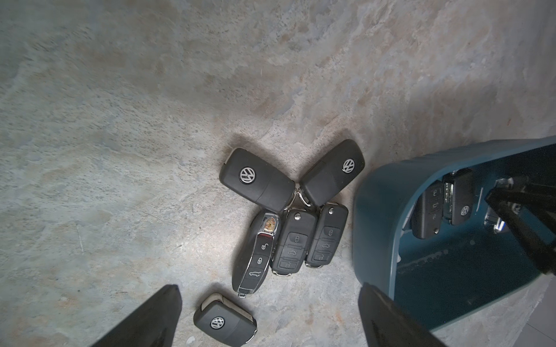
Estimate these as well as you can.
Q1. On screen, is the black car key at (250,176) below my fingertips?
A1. No

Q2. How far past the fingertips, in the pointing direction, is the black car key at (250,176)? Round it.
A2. Roughly 8 cm

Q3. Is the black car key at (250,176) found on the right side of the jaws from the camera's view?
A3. No

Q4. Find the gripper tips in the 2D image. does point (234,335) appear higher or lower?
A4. Lower

